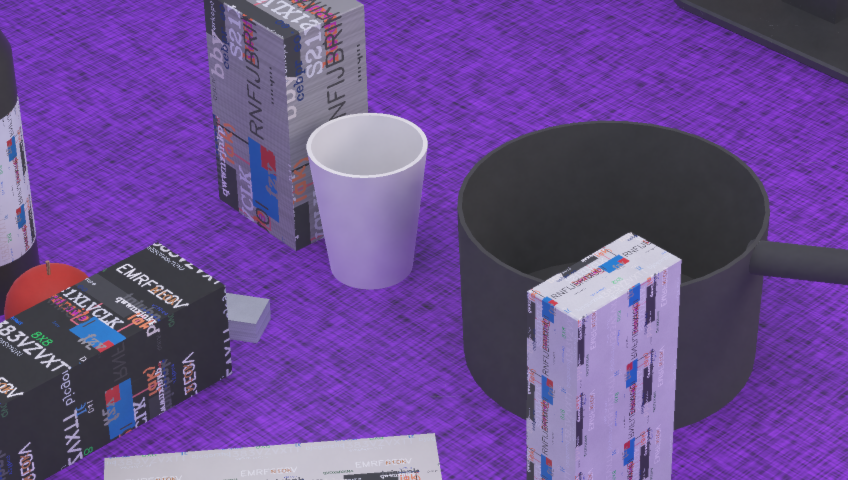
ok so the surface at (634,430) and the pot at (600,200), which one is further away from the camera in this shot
pot at (600,200)
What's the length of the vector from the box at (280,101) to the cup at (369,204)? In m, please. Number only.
0.10
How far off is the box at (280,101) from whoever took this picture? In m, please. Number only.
1.69
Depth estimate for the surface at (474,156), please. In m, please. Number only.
1.86
